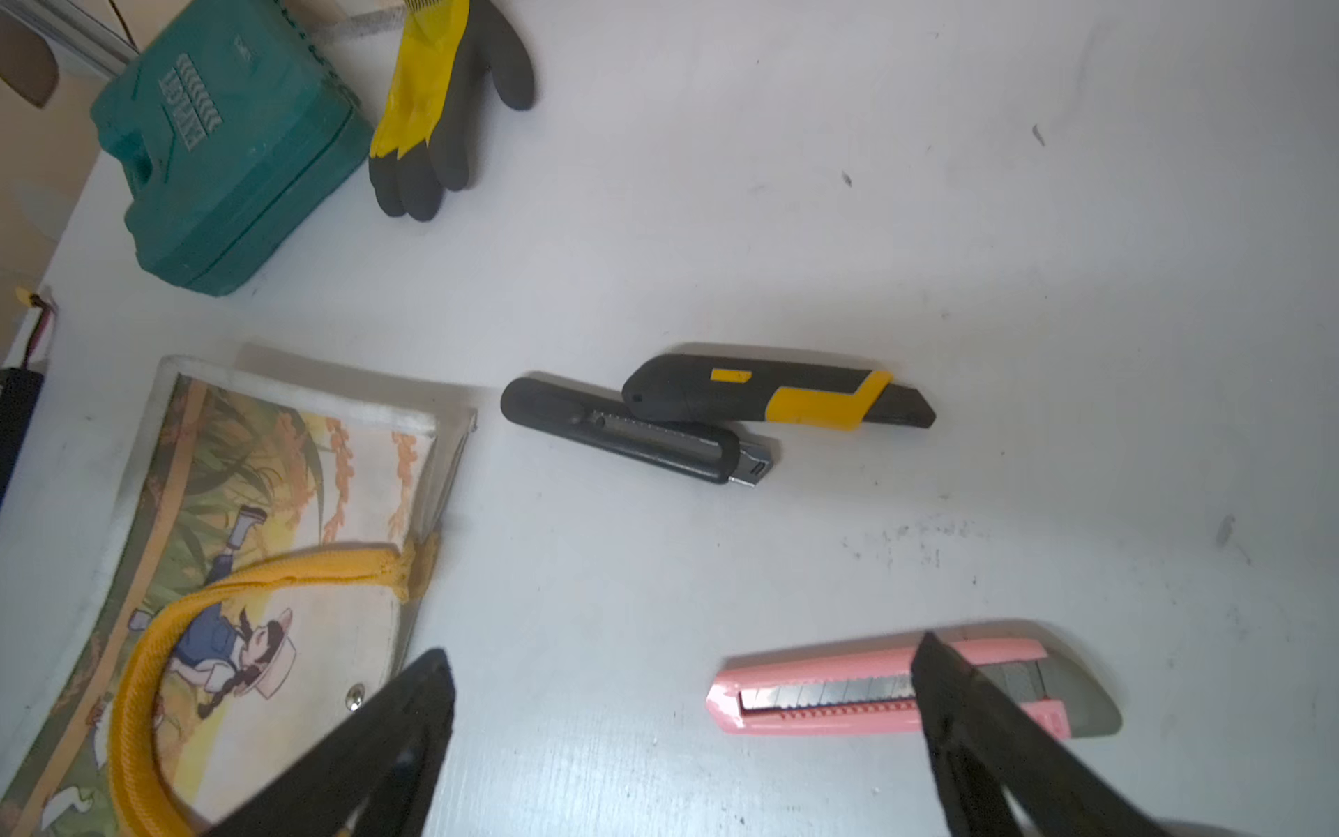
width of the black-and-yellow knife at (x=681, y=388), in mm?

28 mm wide.

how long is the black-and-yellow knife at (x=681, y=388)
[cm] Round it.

15 cm or so.

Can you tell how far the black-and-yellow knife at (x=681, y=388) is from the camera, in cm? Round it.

24 cm from the camera.

